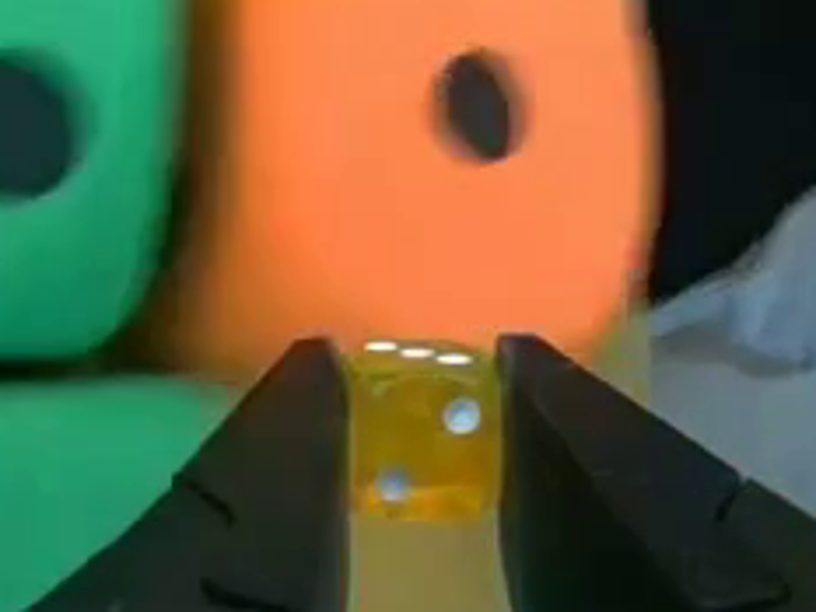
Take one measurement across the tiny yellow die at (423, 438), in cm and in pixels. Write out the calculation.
True size ≈ 1.5 cm
Opposite edges: (423, 344), (423, 519)
Size in the image = 519 - 344 = 175 px
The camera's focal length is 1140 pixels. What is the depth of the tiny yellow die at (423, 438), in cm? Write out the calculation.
Distance = focal length · true size / size in the image = 1140 · 1.5 / 175 = 9.8 cm
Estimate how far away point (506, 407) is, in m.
0.093
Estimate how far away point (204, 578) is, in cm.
6.2
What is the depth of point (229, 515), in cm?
6.9
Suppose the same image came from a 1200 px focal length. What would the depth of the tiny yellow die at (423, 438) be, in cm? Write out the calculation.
Distance = focal length · true size / size in the image = 1200 · 1.5 / 175 = 10.3 cm
